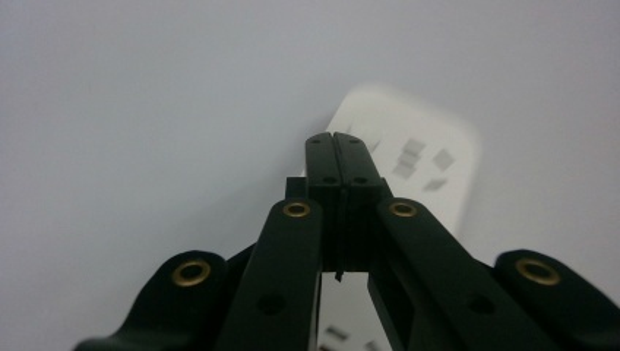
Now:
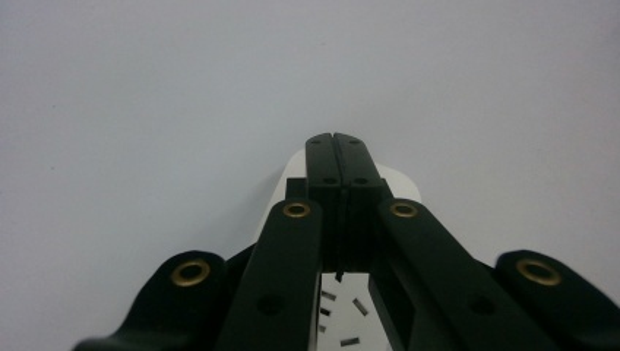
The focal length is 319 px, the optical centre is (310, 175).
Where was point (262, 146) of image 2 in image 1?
[304, 99]
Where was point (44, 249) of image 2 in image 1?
[79, 171]
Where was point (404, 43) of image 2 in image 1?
[448, 20]
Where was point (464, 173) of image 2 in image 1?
[502, 146]
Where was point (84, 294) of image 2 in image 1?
[117, 218]
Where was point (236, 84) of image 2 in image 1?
[280, 38]
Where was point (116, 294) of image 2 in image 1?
[150, 221]
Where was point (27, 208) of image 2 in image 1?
[63, 131]
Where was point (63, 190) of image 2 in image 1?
[101, 118]
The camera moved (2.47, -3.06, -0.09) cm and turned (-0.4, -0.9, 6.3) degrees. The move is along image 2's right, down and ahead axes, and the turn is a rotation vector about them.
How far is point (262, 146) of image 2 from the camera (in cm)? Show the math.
Match in image 1: (304, 99)
Lens distortion: small
Corrected for the turn = (304, 99) rotated by (0.4, 0.9, -6.3) degrees = (301, 98)
Shift in y = 98 - 146 = -48 px
Pixels from centre = 98 - 175 = -77 px
Depth = (focal length * move down - pixels from centre * move ahead) / shift = (319 * (-3.06) - (-77) * (-0.09)) / (-48) = (-976.14 - 6.93) / (-48) = -983.07 / (-48) = 20.5 cm
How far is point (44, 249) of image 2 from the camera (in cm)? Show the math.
Match in image 1: (79, 171)
Lens distortion: small
Corrected for the turn = (79, 171) rotated by (0.4, 0.9, -6.3) degrees = (87, 194)
Shift in y = 194 - 249 = -55 px
Pixels from centre = 194 - 175 = 19 px
Depth = (focal length * move down - pixels from centre * move ahead) / shift = (319 * (-3.06) - 19 * (-0.09)) / (-55) = (-976.14 - (-1.71)) / (-55) = -974.43 / (-55) = 17.7 cm
